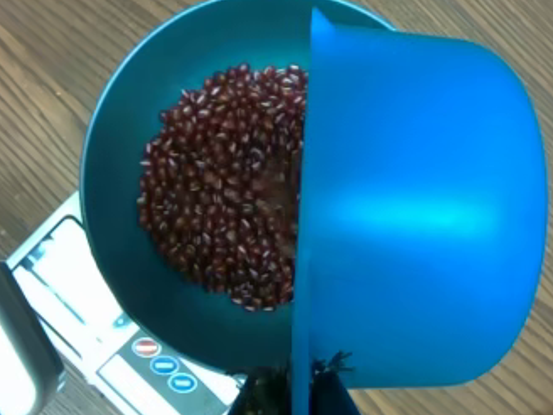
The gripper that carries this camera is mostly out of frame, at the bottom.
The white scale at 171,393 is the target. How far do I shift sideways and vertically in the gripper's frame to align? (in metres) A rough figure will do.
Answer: The gripper should go 0.08 metres left and 0.16 metres down.
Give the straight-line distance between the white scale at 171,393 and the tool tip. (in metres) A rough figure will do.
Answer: That's about 0.24 metres.
